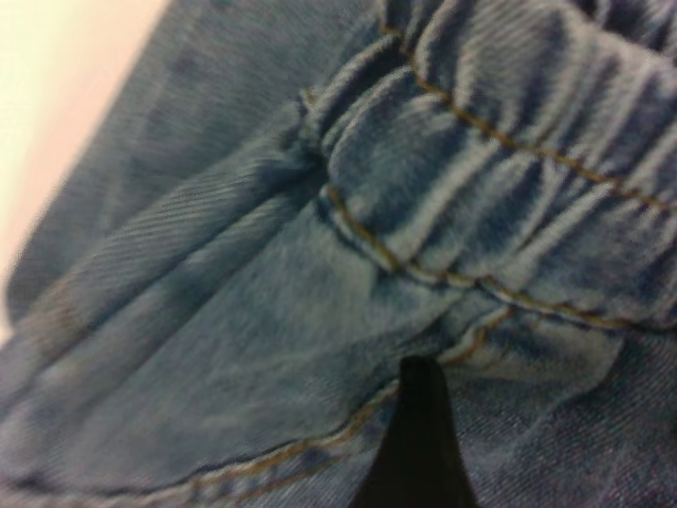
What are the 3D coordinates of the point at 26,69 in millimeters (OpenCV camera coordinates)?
(-101, -61, 208)

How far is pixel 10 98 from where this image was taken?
211 mm

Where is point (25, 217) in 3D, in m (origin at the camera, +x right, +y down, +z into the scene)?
(-0.105, -0.015, 0.216)

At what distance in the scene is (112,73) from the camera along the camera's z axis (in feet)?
0.658

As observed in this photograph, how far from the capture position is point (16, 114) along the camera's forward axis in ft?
0.692

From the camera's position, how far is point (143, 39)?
0.196 meters

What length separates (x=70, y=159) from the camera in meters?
0.209

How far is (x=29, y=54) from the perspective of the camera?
0.679 ft

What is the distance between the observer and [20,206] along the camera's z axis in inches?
8.46

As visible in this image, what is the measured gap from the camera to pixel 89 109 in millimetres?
204

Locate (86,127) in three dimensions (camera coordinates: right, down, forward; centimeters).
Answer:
(-8.1, -4.2, 20.5)

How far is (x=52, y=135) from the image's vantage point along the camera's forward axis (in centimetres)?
20.9
